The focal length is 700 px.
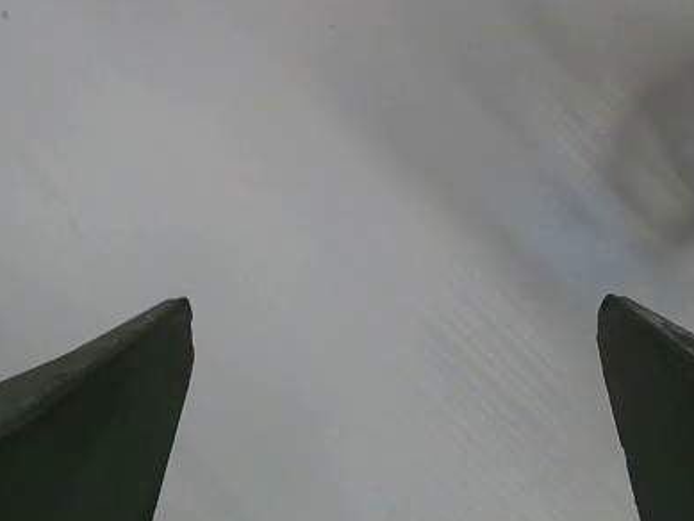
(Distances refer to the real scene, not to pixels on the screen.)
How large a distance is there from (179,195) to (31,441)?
237mm

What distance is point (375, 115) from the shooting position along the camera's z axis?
31.7 cm

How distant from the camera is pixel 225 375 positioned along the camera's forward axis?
31.4 cm

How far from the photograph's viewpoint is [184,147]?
1.047 feet

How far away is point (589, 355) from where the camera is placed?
0.309 m

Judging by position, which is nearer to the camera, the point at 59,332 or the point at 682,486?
the point at 682,486

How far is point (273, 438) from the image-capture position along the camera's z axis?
312mm

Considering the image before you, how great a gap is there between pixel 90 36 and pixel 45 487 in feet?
0.906

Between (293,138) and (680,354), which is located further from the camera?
(293,138)

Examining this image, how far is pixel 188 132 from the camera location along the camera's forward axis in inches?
12.57

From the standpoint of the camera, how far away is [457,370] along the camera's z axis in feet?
1.019

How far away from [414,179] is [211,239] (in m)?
0.095

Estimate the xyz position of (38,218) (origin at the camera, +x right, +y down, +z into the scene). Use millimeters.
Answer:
(-137, -19, 320)

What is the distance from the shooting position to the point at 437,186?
31.5 centimetres

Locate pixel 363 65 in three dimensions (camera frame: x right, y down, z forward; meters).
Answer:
(0.008, -0.090, 0.318)

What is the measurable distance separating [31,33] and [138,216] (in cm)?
9.8

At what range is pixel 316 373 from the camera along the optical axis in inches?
12.31

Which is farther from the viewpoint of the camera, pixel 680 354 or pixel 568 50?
pixel 568 50

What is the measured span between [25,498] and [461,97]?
0.875 feet

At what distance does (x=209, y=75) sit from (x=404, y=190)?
10.3 cm

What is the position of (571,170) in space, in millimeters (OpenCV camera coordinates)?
(104, -42, 313)
